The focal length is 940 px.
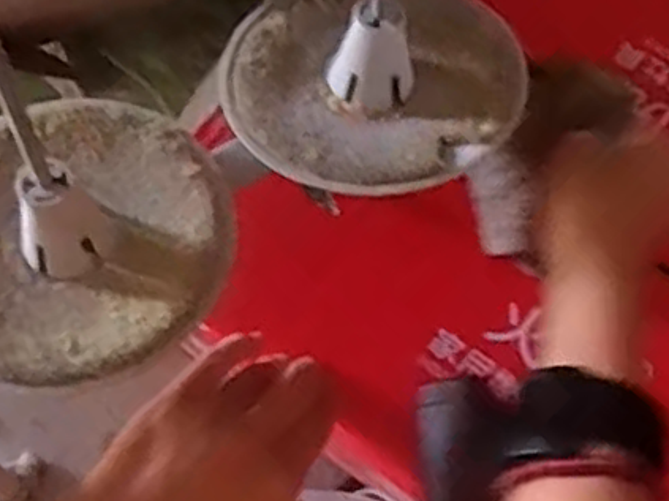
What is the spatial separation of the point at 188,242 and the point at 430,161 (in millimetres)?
96

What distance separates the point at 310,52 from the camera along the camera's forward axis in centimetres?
39.2

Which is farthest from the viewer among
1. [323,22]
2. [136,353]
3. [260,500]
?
[323,22]

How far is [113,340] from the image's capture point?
32.6 centimetres

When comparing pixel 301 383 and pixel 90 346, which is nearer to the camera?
pixel 90 346

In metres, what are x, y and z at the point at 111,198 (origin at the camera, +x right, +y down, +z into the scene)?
(-0.086, -0.020, 0.362)

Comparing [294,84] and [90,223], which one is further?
[294,84]

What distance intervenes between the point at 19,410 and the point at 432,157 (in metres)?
0.328

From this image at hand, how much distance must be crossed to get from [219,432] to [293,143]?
11.3 centimetres

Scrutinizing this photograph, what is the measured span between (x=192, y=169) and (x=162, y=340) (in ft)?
0.230

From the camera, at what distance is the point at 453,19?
1.314 ft

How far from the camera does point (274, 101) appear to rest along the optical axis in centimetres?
37.5

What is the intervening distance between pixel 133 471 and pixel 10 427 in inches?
9.65

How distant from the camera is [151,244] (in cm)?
34.8

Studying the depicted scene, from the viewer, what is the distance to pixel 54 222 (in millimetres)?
339

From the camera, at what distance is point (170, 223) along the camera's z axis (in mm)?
351

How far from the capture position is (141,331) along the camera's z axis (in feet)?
1.075

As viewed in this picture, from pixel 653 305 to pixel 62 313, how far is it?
0.280 meters

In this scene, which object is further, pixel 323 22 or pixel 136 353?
pixel 323 22

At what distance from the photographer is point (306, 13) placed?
1.321ft

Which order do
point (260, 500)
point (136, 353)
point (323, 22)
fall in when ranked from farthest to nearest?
point (323, 22) → point (260, 500) → point (136, 353)

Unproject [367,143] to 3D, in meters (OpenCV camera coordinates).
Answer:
(0.013, -0.042, 0.363)

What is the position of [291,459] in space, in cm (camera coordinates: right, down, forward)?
(-1.7, 8.1, 37.1)
